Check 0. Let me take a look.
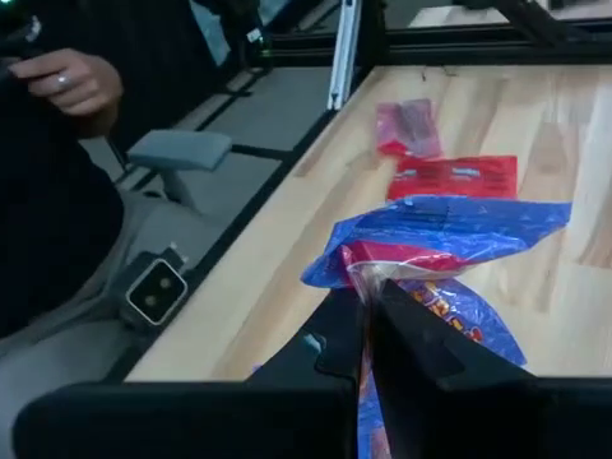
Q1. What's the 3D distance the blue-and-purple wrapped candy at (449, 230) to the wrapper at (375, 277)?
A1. about 24 millimeters

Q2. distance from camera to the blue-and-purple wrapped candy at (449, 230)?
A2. about 104 millimeters

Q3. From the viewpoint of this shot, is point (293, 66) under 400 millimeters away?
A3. no

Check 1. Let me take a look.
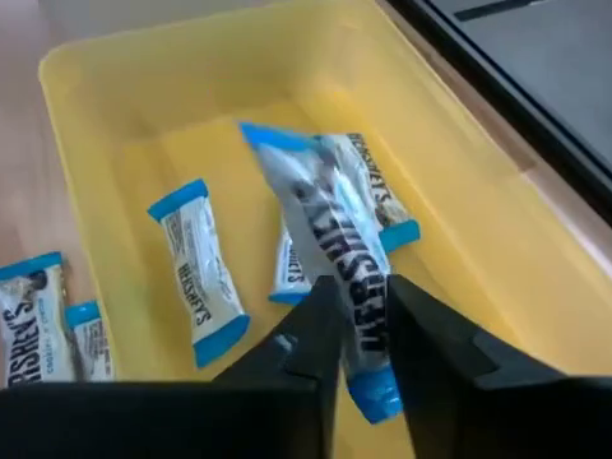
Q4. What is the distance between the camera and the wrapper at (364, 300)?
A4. about 107 millimeters

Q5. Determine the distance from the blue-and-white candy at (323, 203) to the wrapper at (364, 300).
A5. about 33 millimeters

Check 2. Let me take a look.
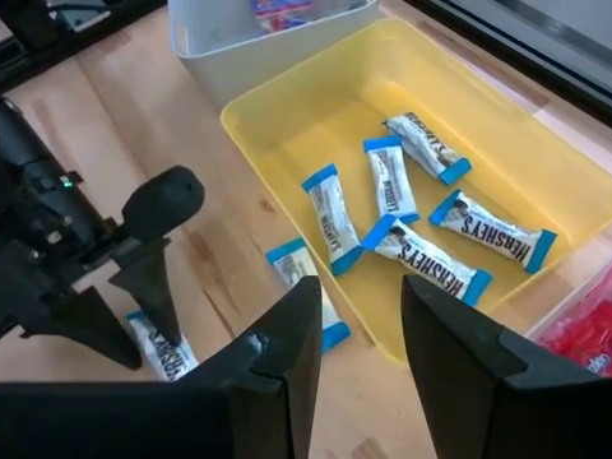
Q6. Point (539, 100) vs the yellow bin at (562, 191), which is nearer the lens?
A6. the yellow bin at (562, 191)

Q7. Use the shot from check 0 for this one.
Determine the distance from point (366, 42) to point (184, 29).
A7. about 2263 millimeters

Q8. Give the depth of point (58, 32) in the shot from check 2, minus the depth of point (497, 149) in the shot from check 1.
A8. 328 millimeters

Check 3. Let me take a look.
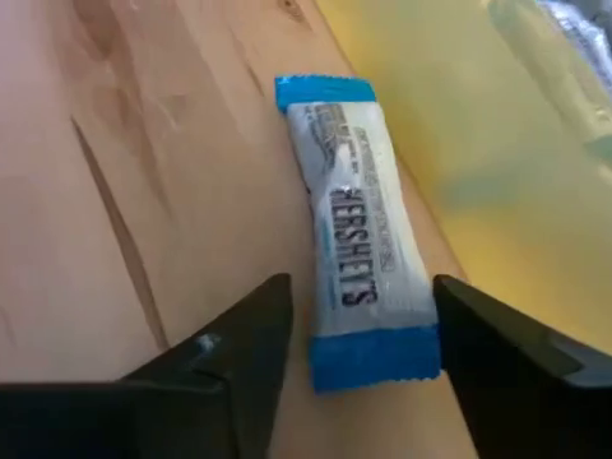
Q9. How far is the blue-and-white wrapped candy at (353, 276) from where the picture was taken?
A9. about 102 millimeters

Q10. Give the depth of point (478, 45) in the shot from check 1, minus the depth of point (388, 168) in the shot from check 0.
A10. -104 millimeters

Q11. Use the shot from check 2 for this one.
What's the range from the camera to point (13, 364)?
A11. about 345 millimeters

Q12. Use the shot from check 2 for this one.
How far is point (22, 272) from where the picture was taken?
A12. about 244 millimeters

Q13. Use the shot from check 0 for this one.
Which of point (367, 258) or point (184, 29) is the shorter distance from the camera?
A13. point (367, 258)

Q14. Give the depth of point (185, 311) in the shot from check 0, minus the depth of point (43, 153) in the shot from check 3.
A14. 254 millimeters

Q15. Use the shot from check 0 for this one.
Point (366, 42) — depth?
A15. about 557 millimeters

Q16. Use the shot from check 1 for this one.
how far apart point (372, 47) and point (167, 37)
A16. about 121 millimeters

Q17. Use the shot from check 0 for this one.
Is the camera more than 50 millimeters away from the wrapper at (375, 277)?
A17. yes

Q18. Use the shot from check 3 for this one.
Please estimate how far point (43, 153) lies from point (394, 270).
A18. about 96 millimeters

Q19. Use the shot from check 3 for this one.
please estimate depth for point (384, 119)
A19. about 135 millimeters

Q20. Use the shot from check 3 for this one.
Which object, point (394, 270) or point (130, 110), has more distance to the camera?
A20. point (130, 110)

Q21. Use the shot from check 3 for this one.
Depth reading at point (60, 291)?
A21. about 100 millimeters

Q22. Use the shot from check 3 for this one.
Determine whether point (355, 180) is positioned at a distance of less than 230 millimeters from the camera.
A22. yes

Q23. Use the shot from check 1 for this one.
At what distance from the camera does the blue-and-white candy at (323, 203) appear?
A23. about 124 millimeters

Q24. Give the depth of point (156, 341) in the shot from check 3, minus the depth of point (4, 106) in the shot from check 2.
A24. -169 millimeters

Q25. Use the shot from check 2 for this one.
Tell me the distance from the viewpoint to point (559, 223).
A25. about 307 millimeters

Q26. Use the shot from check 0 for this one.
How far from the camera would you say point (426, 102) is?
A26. about 476 millimeters

